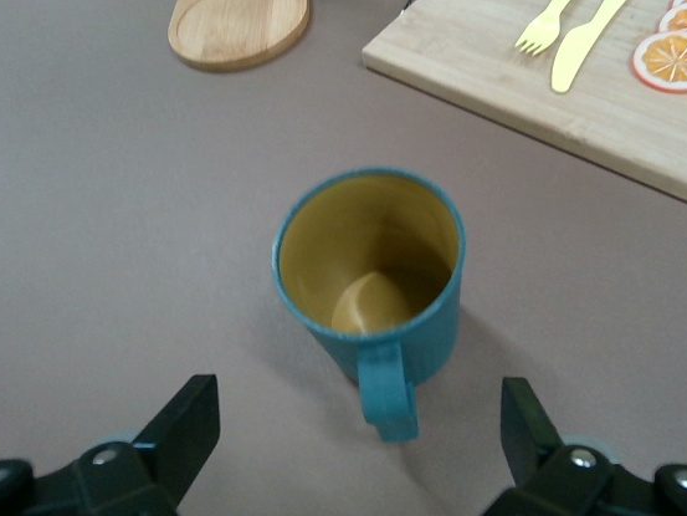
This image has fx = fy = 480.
If a background remover erased everything farther away than the nearer of the handle at pixel x=388, y=394 and the cup at pixel x=370, y=245, would the handle at pixel x=388, y=394 be erased? Answer: no
A gripper starting at the camera moves straight at a fixed speed. Which of the handle at pixel x=388, y=394 or the cup at pixel x=370, y=245 takes more time to reach? Answer: the cup
